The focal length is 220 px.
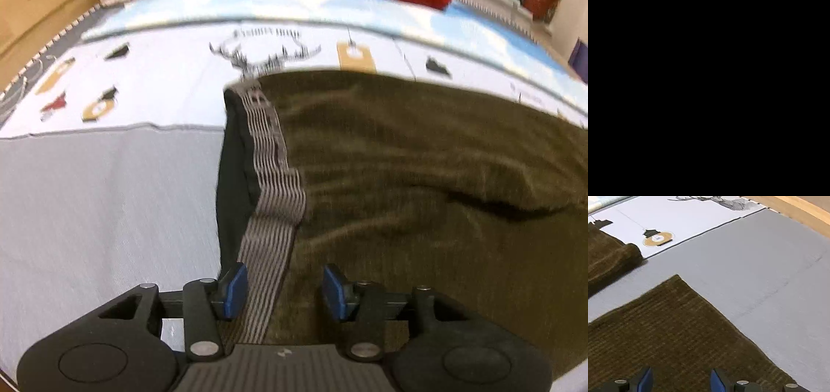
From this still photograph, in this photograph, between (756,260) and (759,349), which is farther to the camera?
(756,260)

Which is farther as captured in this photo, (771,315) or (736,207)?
(736,207)

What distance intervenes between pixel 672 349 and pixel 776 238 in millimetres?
309

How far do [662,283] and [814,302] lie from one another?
22.1cm

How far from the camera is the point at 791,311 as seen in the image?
0.29m

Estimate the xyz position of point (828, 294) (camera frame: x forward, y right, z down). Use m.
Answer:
(0.313, 0.188, -0.005)

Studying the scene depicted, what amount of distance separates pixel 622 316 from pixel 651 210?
1.148 feet

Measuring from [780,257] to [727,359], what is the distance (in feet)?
0.74

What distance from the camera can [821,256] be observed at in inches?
15.13

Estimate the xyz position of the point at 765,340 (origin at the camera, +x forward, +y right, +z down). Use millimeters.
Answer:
(253, 68, 53)

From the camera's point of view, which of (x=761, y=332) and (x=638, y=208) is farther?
(x=638, y=208)

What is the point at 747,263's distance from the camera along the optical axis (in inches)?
14.15

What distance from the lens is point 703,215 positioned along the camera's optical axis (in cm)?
49.0

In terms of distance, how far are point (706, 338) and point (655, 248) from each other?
21.8cm

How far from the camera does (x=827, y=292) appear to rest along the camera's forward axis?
0.32 m

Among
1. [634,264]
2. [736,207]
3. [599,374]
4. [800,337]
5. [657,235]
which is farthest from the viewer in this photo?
[736,207]

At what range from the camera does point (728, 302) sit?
296 millimetres

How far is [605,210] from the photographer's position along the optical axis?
550 millimetres

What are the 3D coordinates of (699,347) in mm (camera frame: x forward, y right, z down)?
(240, -10, 59)

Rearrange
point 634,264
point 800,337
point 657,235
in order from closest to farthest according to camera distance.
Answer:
point 800,337 < point 634,264 < point 657,235

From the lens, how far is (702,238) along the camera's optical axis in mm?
414

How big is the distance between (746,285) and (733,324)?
76mm

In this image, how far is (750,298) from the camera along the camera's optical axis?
30.2cm
